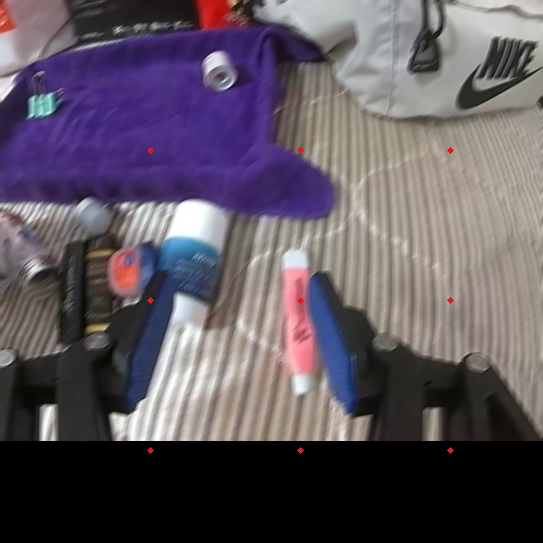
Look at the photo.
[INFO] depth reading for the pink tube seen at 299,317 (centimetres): 18.3
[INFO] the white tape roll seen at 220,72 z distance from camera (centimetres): 28.5
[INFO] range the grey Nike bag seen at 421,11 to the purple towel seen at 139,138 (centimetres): 26.2
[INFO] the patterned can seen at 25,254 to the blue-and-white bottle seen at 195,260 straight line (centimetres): 12.9
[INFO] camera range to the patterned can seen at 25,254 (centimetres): 18.2
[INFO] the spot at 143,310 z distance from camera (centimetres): 8.9
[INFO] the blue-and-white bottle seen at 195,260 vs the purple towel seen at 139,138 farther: purple towel
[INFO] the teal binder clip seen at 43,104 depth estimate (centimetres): 29.4
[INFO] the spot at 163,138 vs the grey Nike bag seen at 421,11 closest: grey Nike bag seen at 421,11
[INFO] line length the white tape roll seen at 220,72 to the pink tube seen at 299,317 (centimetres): 23.2
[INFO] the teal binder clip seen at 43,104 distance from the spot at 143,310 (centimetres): 34.5
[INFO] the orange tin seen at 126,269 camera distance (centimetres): 19.2
